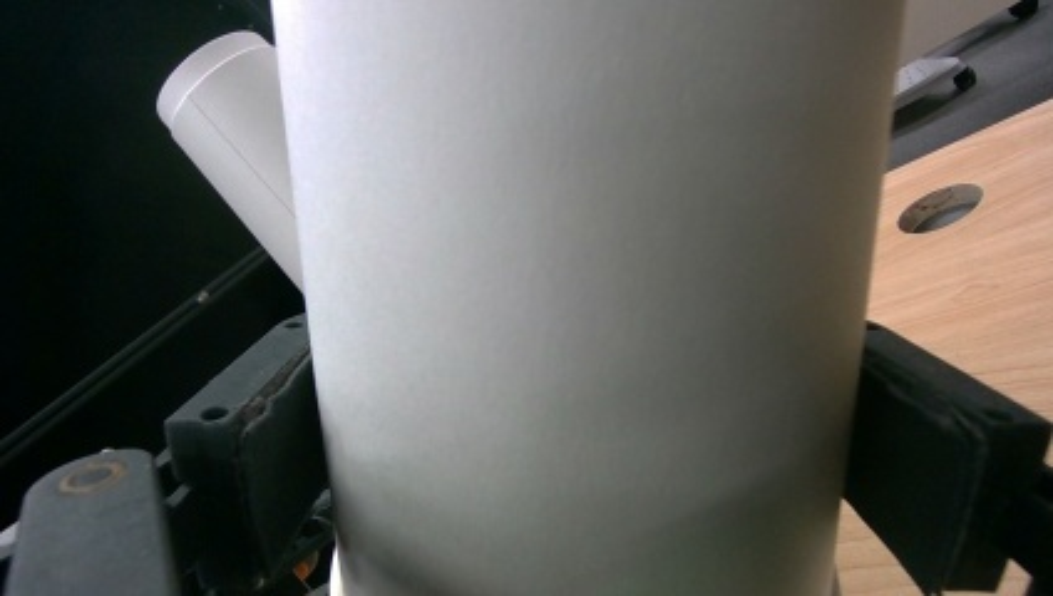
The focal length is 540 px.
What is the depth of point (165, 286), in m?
1.231
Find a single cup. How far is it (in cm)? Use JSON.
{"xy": [597, 286], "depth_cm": 5.3}
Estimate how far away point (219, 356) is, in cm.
130.9
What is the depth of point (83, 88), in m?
1.105
